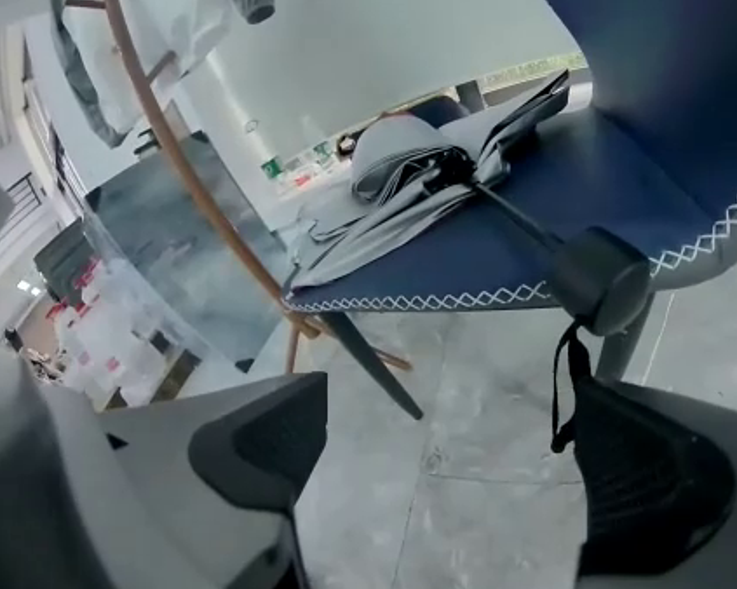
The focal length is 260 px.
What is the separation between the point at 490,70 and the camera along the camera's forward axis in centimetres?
55.6

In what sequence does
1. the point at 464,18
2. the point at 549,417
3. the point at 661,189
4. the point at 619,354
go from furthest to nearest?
the point at 464,18 > the point at 549,417 > the point at 619,354 > the point at 661,189

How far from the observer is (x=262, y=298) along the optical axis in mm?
1113

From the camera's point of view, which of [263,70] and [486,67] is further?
[263,70]

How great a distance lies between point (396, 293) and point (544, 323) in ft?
1.624

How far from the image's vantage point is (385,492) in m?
0.475

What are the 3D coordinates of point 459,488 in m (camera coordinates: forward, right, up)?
(0.404, 0.137, -0.350)

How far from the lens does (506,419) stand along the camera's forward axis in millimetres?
434

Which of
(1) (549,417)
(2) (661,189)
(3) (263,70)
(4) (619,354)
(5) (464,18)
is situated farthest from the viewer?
(3) (263,70)

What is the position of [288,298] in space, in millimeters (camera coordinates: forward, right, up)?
(261, -77, -5)

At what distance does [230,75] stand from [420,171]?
3.703 ft

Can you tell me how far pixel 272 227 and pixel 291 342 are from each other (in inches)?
25.64

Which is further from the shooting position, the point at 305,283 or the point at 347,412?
the point at 347,412

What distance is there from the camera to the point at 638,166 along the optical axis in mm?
114

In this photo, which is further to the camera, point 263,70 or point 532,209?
point 263,70

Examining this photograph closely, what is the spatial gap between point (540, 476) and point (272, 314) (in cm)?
106.9

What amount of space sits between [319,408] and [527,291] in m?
0.115

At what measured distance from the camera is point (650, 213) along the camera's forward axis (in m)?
0.089

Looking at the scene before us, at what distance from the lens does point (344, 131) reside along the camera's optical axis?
875mm

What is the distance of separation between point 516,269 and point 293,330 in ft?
2.068

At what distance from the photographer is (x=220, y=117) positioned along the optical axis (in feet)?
2.936

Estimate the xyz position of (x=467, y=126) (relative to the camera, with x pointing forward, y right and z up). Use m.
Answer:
(0.272, 0.117, 0.213)

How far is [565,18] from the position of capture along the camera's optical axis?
180 mm
